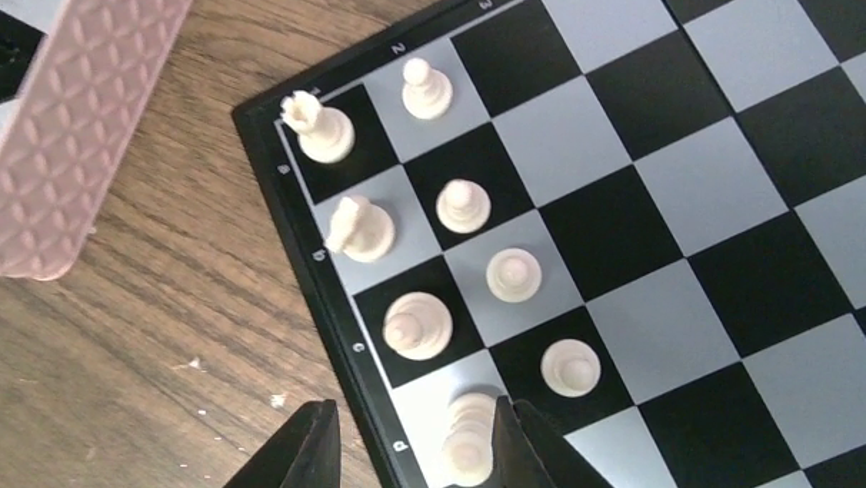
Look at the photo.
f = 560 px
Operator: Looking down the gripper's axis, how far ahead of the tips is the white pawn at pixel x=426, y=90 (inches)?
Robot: 3.9 inches
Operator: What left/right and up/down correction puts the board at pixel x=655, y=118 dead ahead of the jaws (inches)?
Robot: right by 2.8 inches and up by 1.3 inches
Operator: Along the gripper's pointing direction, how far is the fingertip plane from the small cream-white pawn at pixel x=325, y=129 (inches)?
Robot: 3.7 inches
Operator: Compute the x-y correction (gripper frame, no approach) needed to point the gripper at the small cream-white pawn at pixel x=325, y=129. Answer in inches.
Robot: left by 1.1 inches and up by 1.1 inches
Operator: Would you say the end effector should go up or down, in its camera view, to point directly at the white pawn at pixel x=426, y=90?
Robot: up
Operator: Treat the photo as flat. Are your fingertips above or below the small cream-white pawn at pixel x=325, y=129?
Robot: below
